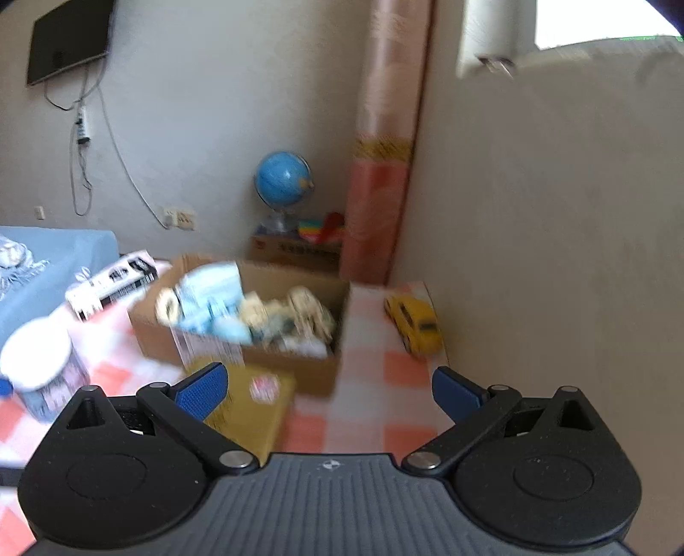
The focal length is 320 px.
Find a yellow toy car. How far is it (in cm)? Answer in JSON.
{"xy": [414, 317], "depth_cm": 38.9}
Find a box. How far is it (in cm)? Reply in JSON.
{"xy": [314, 375], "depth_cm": 28.7}
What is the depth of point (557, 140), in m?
0.183
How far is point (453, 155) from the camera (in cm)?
45.2
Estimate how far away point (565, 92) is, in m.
0.159
